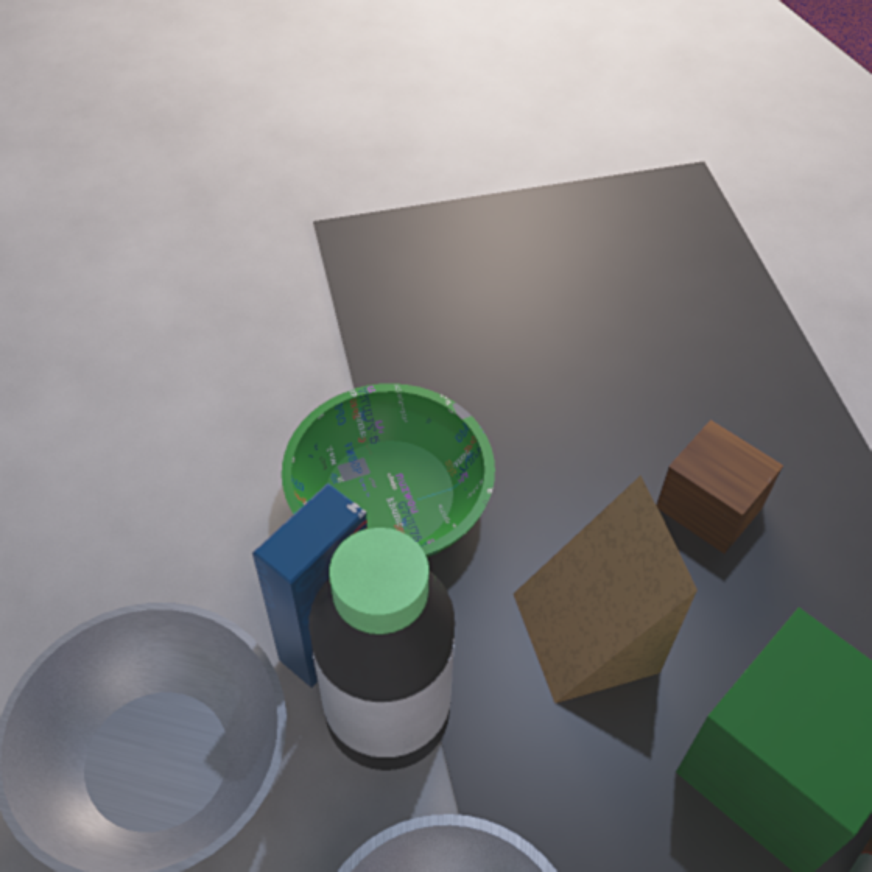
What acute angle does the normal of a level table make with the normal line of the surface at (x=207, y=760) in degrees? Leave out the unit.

0

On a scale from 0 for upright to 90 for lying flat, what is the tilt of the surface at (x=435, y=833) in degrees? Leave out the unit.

32

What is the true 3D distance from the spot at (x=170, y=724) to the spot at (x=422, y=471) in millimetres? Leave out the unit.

150

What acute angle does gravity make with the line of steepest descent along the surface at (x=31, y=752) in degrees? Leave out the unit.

33

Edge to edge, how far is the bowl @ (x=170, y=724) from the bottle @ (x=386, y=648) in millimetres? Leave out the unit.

13

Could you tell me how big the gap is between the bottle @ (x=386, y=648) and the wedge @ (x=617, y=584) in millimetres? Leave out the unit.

39

